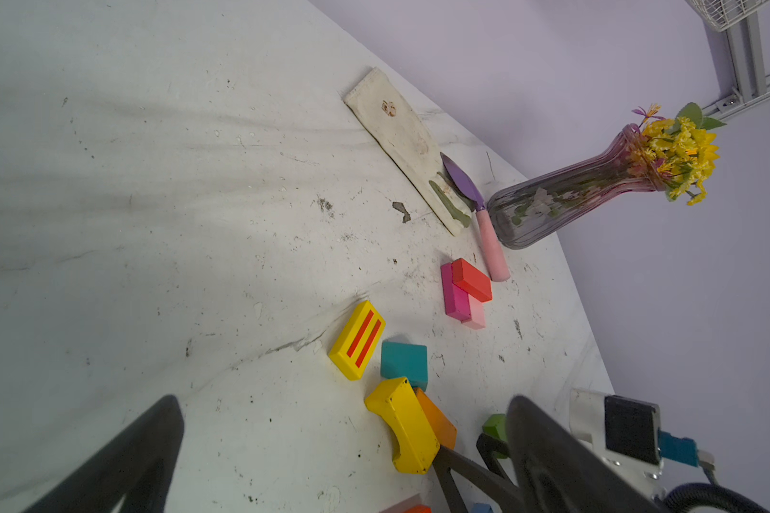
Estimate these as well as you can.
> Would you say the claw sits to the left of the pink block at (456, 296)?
Yes
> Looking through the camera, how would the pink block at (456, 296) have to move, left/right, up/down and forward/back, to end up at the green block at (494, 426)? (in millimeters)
Right: 25 mm, down: 118 mm, back: 45 mm
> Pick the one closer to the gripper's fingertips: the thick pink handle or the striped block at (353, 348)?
The striped block
